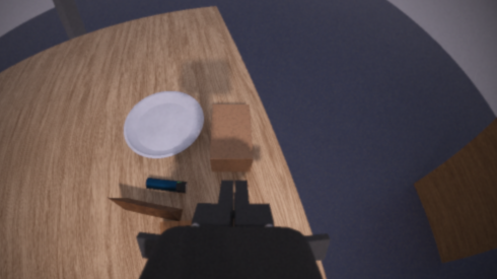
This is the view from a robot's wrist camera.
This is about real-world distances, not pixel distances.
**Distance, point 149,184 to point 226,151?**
13.0 cm

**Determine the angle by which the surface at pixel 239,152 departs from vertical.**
90°

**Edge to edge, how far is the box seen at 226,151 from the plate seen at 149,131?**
1.7 cm

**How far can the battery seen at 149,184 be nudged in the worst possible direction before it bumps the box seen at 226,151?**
4.3 cm

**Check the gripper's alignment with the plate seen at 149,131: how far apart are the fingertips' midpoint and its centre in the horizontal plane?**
22.0 cm

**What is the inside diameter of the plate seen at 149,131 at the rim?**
14.3 cm

